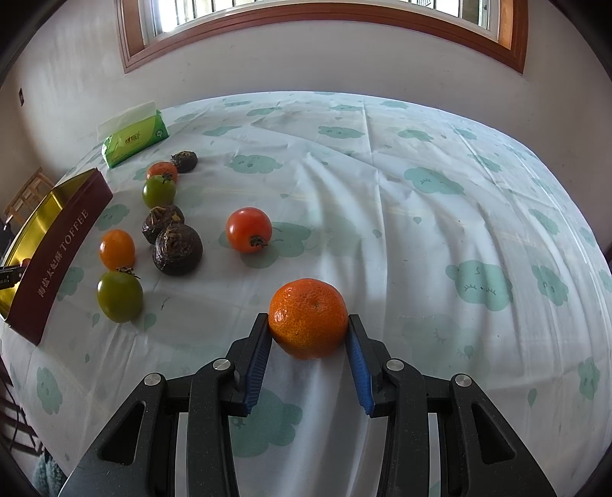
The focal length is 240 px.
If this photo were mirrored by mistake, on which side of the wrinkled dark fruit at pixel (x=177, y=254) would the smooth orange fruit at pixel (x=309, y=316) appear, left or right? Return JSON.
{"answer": "left"}
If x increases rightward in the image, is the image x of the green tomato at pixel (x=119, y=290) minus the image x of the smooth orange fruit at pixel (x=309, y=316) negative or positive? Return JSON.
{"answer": "negative"}
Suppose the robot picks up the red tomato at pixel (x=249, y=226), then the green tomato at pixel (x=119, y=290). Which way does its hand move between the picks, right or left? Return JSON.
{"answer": "left"}
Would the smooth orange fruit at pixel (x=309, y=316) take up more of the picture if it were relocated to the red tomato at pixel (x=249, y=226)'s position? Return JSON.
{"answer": "no"}
